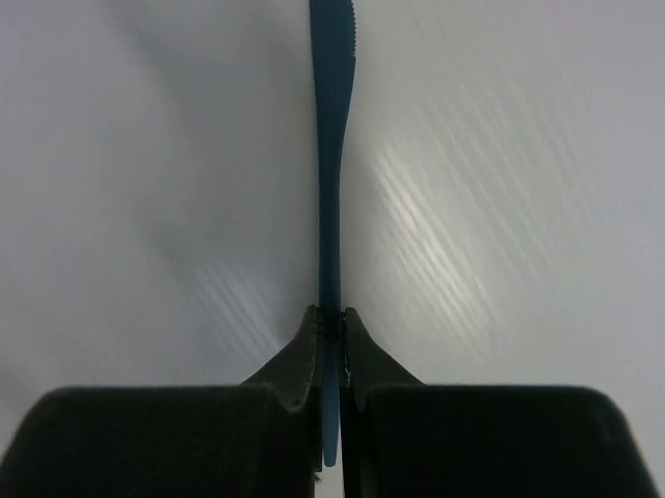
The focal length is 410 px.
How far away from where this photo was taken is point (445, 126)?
0.432ft

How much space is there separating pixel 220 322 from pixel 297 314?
2.8cm

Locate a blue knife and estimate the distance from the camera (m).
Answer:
(330, 176), 0.133 m

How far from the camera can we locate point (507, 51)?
0.13m

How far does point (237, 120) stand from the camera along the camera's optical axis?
0.13 meters

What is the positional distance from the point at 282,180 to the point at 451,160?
56mm

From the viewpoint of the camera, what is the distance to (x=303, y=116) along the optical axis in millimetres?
130

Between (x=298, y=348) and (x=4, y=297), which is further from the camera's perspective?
(x=4, y=297)

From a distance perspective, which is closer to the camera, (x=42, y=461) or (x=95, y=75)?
(x=42, y=461)

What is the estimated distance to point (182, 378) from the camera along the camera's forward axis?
0.507 ft

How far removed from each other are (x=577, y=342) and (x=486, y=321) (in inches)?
1.47

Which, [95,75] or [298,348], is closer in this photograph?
[298,348]

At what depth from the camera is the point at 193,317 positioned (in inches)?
5.82

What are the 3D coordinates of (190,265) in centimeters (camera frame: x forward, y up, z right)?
(14.2, -0.5, -5.1)

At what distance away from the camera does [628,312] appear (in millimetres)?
152

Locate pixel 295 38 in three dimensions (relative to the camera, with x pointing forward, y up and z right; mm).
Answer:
(124, 65, -13)

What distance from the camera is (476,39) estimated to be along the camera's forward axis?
0.410 ft

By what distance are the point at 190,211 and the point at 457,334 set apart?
0.10 m
